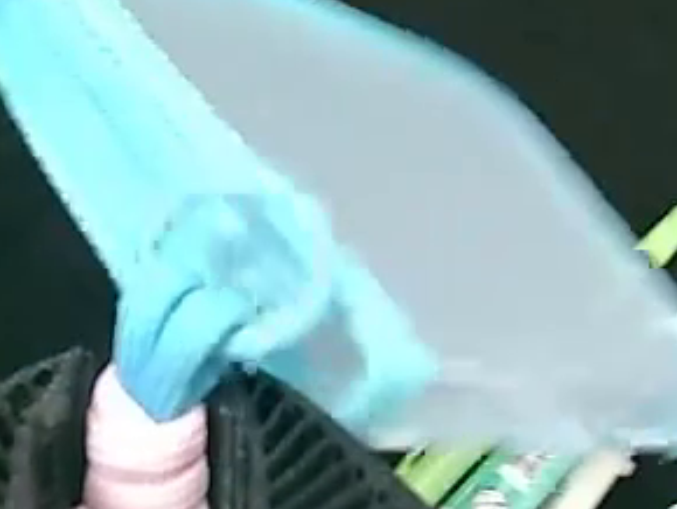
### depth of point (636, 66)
About 35.4 cm.

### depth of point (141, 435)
About 12.7 cm.

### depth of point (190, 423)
About 13.0 cm.

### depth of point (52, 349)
About 28.0 cm.

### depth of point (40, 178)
About 28.7 cm.

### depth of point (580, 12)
About 35.0 cm.

